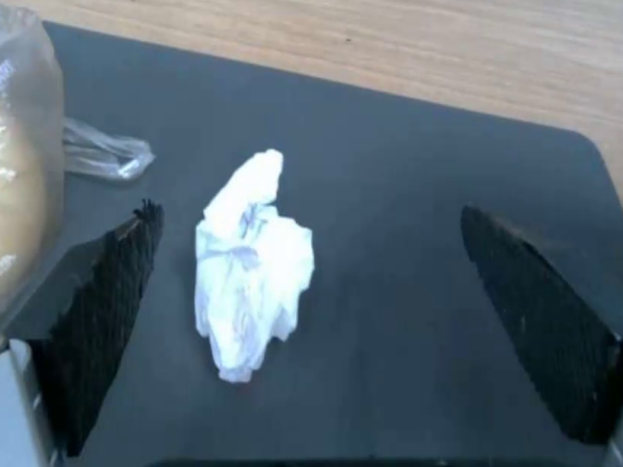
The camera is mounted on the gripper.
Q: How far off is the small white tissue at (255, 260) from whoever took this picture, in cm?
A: about 14.5 centimetres
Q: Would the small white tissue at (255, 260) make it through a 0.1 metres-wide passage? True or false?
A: true
